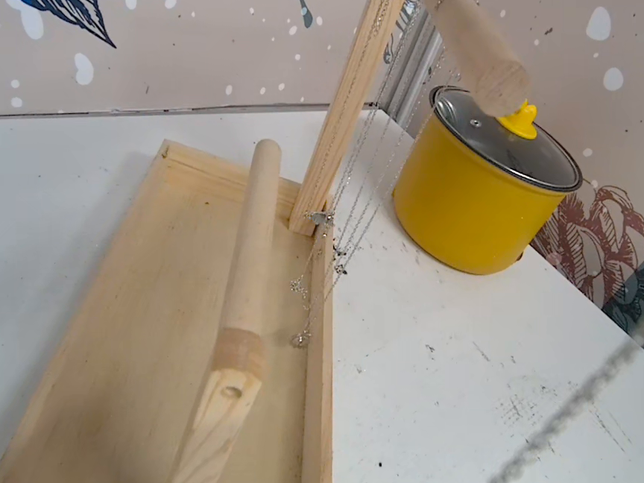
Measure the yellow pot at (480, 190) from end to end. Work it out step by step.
Actual size ≈ 14.8 cm
Endpoints: (408, 158), (550, 215)
Size in the image = √((550 − 408)² + (215 − 158)²) = 153 px
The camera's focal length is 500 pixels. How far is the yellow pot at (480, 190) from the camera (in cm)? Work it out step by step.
Distance = focal length × actual size / size in the image = 500 × 14.8 / 153 = 48.4 cm
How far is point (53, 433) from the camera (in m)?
0.262
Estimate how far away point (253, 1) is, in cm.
55.7
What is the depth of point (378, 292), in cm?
45.1
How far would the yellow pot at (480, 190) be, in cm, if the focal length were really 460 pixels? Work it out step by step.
Distance = focal length × actual size / size in the image = 460 × 14.8 / 153 = 44.5 cm
